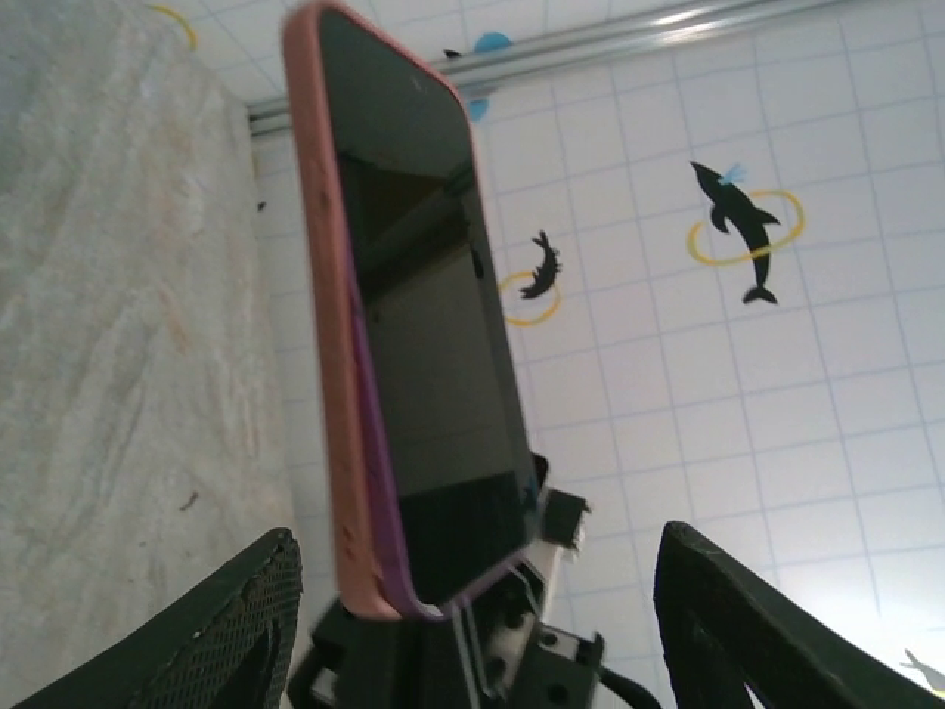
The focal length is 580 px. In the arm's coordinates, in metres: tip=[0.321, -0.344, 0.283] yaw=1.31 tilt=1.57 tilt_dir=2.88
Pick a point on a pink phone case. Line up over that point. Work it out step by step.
Pink phone case: pixel (362, 476)
Spot straight below the gripper: left of the image
Offset right in the image ~ 0.001 m
Offset up in the image ~ 0.029 m
Image right, in the arm's axes = (cos(yaw), sin(yaw)) = (cos(1.31), sin(1.31)) = (0.258, 0.966)
Image up, in the arm's axes = (-sin(yaw), cos(yaw)) = (-0.966, 0.258)
Move = offset right * image right + offset up * image up = 0.001 * (0.258, 0.966) + 0.029 * (-0.966, 0.258) = (-0.028, 0.008) m
Target = tip + move = (0.321, -0.344) + (-0.028, 0.008) = (0.293, -0.336) m
Length of the move = sqrt((-0.028)**2 + 0.008**2) = 0.029 m
Lined up already (within 0.02 m)? 0.029 >= 0.02, so no
